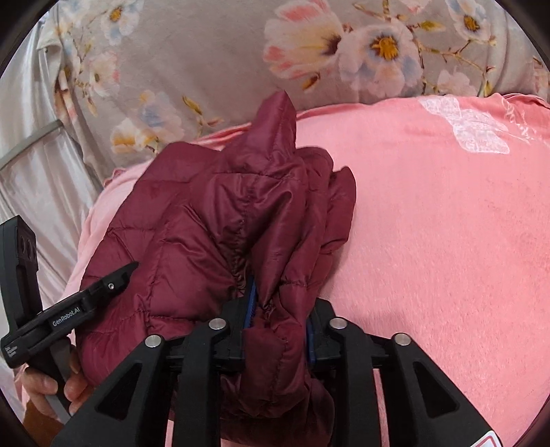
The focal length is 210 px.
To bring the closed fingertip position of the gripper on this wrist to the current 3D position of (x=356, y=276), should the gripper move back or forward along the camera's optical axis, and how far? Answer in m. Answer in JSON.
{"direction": "forward", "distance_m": 0.023}

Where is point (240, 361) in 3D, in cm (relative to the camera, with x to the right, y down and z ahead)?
(-1.2, 4.4, 6.1)

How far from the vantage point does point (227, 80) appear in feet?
1.233

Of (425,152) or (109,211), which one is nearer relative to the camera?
(425,152)

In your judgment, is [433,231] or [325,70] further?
[325,70]

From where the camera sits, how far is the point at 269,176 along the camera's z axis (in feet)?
0.349

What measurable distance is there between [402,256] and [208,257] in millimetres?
139

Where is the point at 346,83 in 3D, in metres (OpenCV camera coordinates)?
(0.152, -0.320, 0.365)

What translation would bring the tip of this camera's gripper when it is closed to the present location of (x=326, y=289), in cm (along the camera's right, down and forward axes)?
(3.7, 0.8, 2.6)

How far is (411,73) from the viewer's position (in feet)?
1.037

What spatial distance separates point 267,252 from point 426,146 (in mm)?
293

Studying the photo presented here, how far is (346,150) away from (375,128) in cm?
8.8

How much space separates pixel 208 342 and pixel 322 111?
48.9 centimetres

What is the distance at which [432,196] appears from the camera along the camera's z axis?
17.3cm

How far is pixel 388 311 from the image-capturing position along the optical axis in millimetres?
119

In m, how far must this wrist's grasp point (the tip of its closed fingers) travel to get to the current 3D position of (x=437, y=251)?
0.127

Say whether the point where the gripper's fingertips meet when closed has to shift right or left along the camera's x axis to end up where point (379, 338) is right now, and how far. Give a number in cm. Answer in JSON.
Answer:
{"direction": "right", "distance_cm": 3.9}

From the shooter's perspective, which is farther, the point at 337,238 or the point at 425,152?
the point at 425,152

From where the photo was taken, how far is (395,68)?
31.4 cm

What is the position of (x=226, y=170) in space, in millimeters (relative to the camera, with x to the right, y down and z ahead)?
(-28, -34, 114)

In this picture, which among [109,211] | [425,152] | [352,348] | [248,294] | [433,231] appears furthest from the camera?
[109,211]

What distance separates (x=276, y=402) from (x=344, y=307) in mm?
90

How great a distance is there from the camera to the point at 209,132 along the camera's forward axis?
512 millimetres

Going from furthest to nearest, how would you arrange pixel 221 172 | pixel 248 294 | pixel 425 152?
pixel 425 152 → pixel 221 172 → pixel 248 294

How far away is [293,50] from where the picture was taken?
0.307 metres

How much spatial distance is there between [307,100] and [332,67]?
0.335 ft

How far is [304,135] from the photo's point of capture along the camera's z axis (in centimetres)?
37.0
